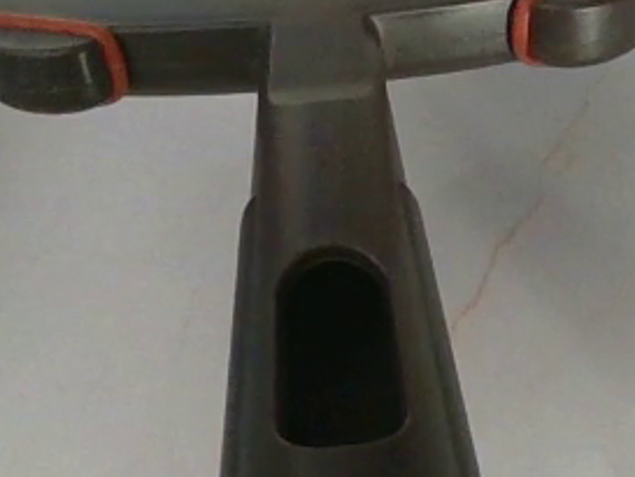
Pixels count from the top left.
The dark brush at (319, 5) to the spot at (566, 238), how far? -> 137 mm.
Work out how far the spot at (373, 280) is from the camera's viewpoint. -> 94 mm.
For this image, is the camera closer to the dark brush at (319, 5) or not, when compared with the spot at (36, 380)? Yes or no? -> Yes.
